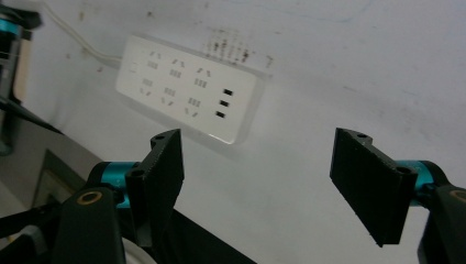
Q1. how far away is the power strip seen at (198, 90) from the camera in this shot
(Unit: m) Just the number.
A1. 0.297

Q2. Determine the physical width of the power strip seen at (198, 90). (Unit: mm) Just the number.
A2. 84

